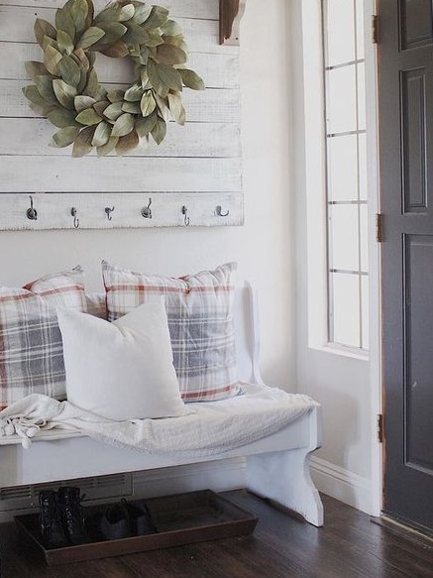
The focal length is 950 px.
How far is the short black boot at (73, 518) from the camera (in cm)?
332.6
